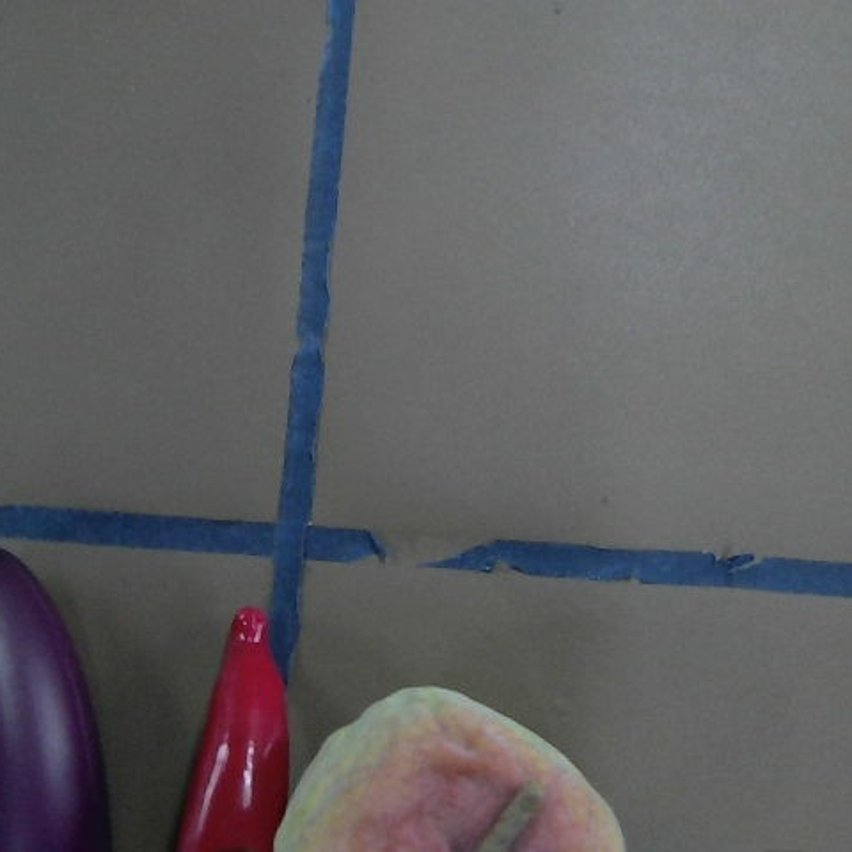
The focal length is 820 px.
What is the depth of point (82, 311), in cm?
25.7
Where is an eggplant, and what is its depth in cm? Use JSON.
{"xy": [6, 728], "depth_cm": 20.0}
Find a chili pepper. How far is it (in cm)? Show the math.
Pixel: (238, 788)
Edge pixels: (204, 726), (288, 748)
Size in the image = √((288 - 204)² + (748 - 726)²) = 87 px
Physical size ≈ 2.2 cm
Depth = focal length × physical size / size in the image = 820 × 2.2 / 87 = 20.7 cm
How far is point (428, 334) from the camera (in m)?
0.26
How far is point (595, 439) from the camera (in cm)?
24.9
